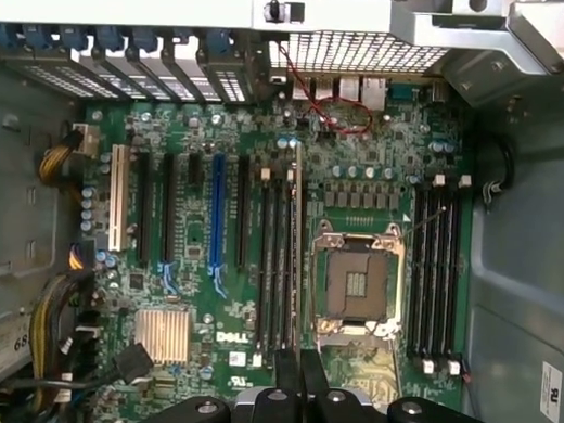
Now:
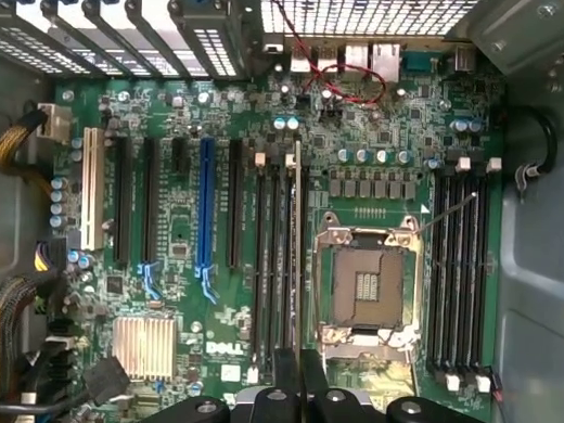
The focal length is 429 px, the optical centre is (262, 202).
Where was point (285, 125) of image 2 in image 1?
[287, 144]
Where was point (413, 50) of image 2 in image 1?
[398, 82]
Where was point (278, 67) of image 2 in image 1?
[281, 95]
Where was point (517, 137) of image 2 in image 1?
[485, 158]
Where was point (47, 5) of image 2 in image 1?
[96, 52]
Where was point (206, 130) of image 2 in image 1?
[218, 147]
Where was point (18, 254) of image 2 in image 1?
[55, 254]
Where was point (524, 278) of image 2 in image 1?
[489, 278]
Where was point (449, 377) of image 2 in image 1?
[425, 363]
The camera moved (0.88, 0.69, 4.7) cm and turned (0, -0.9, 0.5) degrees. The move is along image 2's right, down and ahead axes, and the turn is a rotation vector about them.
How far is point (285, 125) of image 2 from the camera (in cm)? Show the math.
In image 1: (287, 144)
Lens distortion: small
Corrected for the turn = (287, 144) rotated by (0, 0.9, -0.5) degrees = (293, 144)
Parallax in y = 144 − 125 = 19 px
Pixels from centre = 144 − 202 = -58 px
Depth = (focal length × move down − pixels from centre × move ahead) / parallax = (429 × 0.69 − (-58) × 4.7) / 19 = (296.01 − (-272.6)) / 19 = 568.61 / 19 = 29.9 cm
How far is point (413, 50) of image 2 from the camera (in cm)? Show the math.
In image 1: (398, 82)
Lens distortion: small
Corrected for the turn = (398, 82) rotated by (0, 0.9, -0.5) degrees = (404, 80)
Parallax in y = 80 − 50 = 30 px
Pixels from centre = 80 − 202 = -122 px
Depth = (focal length × move down − pixels from centre × move ahead) / parallax = (429 × 0.69 − (-122) × 4.7) / 30 = (296.01 − (-573.4)) / 30 = 869.41 / 30 = 29.0 cm
